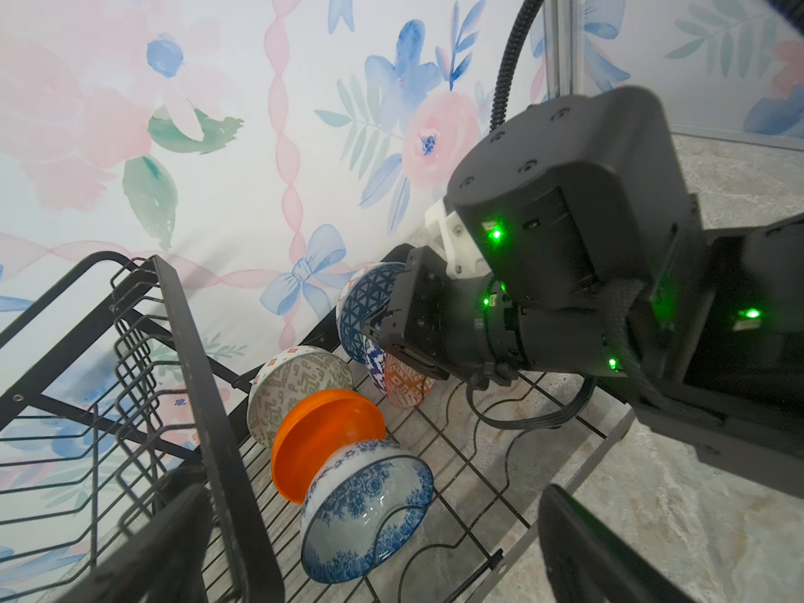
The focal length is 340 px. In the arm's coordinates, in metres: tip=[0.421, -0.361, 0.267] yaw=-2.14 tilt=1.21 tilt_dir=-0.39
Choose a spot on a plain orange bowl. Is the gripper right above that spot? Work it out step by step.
Plain orange bowl: at (333, 419)
Spot straight below the gripper: (508, 576)
Offset right in the image ≈ -0.115 m
Offset up in the image ≈ 0.109 m
Image right, in the arm's axes = (cos(yaw), sin(yaw)) = (cos(-2.14), sin(-2.14)) = (-0.539, -0.842)
Image up, in the arm's axes = (-sin(yaw), cos(yaw)) = (0.842, -0.539)
Move = offset right × image right + offset up × image up = -0.115 × (-0.539, -0.842) + 0.109 × (0.842, -0.539) = (0.154, 0.038) m
New position = tip + move = (0.421, -0.361) + (0.154, 0.038) = (0.575, -0.323) m
Distance to move = √(0.154² + 0.038²) = 0.159 m
Lined up (within 0.02 m)? 0.159 ≥ 0.02, so no
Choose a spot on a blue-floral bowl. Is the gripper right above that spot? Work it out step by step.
Blue-floral bowl: at (370, 493)
Spot straight below the gripper: (508, 576)
Offset right in the image ≈ -0.105 m
Offset up in the image ≈ 0.062 m
Image right, in the arm's axes = (cos(yaw), sin(yaw)) = (cos(-2.14), sin(-2.14)) = (-0.539, -0.842)
Image up, in the arm's axes = (-sin(yaw), cos(yaw)) = (0.842, -0.539)
Move = offset right × image right + offset up × image up = -0.105 × (-0.539, -0.842) + 0.062 × (0.842, -0.539) = (0.109, 0.055) m
New position = tip + move = (0.421, -0.361) + (0.109, 0.055) = (0.530, -0.306) m
Distance to move = √(0.109² + 0.055²) = 0.122 m
Lined up (within 0.02 m)? 0.122 ≥ 0.02, so no
